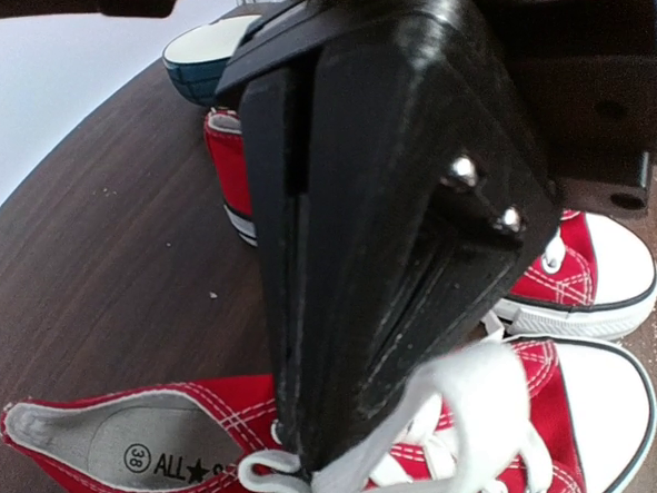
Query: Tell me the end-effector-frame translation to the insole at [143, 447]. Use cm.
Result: Move the gripper 6.3cm left, 2.1cm down and 1.7cm forward.
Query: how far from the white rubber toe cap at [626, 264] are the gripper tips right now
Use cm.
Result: It's 16.5cm.
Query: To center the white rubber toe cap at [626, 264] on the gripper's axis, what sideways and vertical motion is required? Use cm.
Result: You'd move 14.9cm right and 3.4cm up.
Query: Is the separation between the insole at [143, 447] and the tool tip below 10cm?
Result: yes
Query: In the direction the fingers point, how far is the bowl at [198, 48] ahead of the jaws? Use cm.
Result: Approx. 29.6cm.
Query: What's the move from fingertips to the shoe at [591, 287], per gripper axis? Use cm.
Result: Shift 12.2cm right, 2.5cm up and 5.6cm forward.
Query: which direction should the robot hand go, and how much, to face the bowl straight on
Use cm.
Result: Move 11.1cm left and 15.4cm up.
